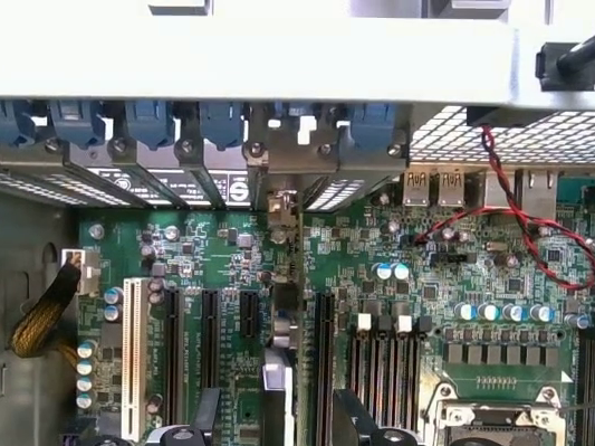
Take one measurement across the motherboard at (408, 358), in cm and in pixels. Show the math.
Actual size ≈ 27.6 cm
Endpoints: (79, 358), (589, 358)
Size in the image = 589 − 79 = 510 px
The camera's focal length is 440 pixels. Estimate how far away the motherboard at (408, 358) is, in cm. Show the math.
Depth = focal length × actual size ÷ size in the image = 440 × 27.6 ÷ 510 = 23.8 cm
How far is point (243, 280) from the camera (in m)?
0.242
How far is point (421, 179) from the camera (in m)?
0.222
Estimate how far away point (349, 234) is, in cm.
24.0
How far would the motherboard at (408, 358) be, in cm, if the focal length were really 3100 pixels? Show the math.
Depth = focal length × actual size ÷ size in the image = 3100 × 27.6 ÷ 510 = 167.8 cm
